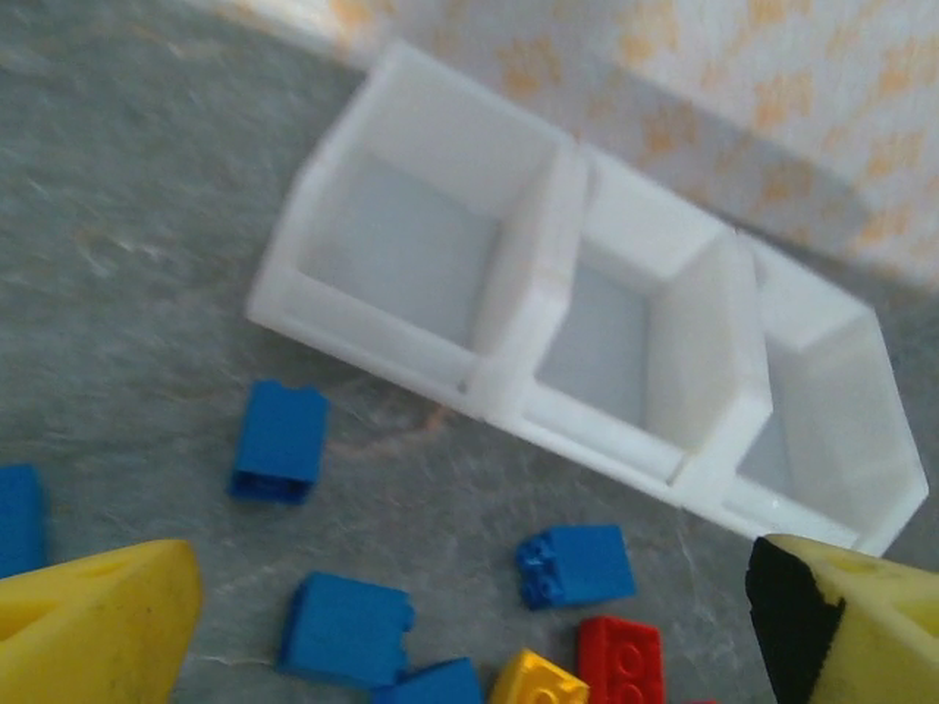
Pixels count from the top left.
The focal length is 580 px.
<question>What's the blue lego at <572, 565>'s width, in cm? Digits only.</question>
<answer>3.2</answer>
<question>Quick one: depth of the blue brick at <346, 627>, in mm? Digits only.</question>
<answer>205</answer>
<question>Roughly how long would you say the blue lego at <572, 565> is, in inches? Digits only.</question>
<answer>2.0</answer>
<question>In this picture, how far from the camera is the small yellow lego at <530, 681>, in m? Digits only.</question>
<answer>0.232</answer>
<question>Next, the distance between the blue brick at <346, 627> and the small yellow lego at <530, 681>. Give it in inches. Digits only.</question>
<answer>3.2</answer>
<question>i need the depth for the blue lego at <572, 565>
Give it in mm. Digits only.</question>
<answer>256</answer>
